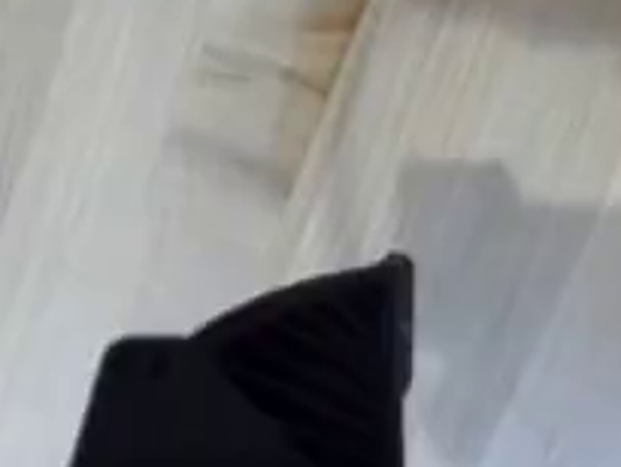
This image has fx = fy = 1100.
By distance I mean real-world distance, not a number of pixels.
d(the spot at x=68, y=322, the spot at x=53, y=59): 0.089 m.
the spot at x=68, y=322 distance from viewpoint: 0.388 m.
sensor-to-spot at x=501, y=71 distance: 0.333 m.
